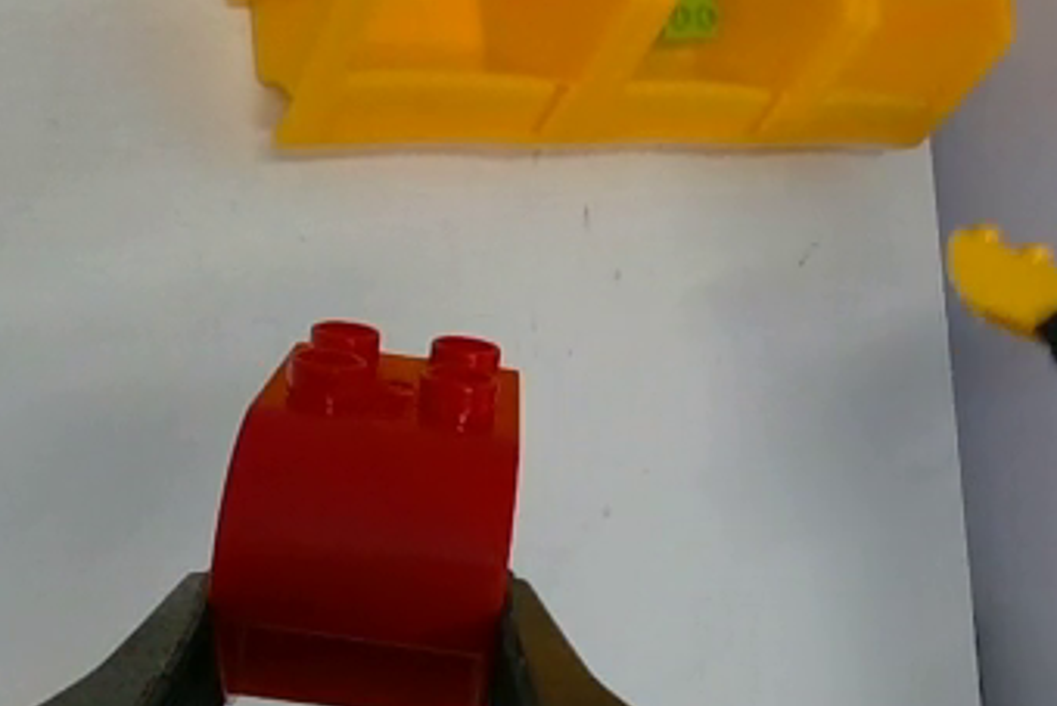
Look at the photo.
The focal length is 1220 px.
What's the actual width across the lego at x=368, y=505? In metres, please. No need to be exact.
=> That'd be about 0.03 m.
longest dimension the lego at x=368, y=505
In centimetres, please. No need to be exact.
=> That's around 4 cm.
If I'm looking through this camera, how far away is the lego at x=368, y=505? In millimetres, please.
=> Close to 132 mm.
